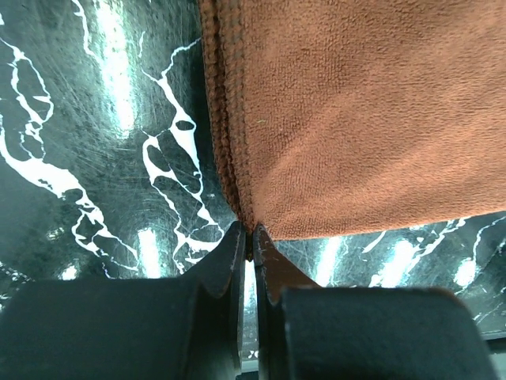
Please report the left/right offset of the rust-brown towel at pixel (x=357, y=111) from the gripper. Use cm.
4.5 centimetres to the right.
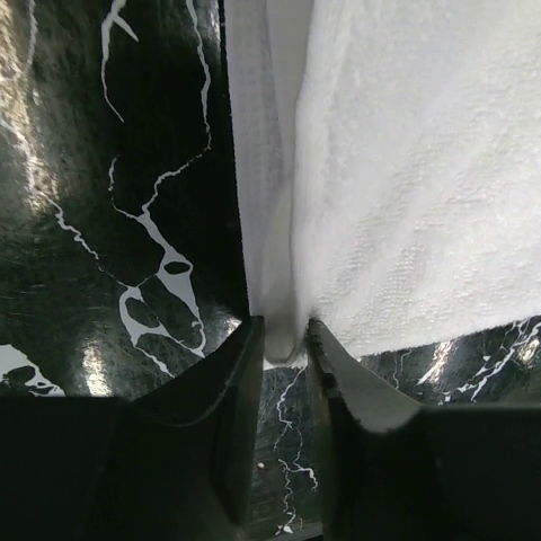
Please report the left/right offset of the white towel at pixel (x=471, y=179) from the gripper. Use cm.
6.2 centimetres to the right.
